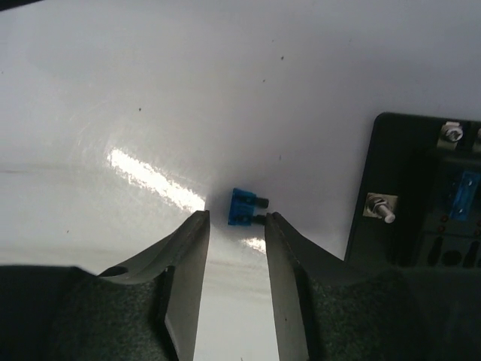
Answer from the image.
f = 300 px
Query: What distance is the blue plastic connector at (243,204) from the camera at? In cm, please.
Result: 15.2 cm.
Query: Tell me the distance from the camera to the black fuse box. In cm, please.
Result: 13.3 cm.
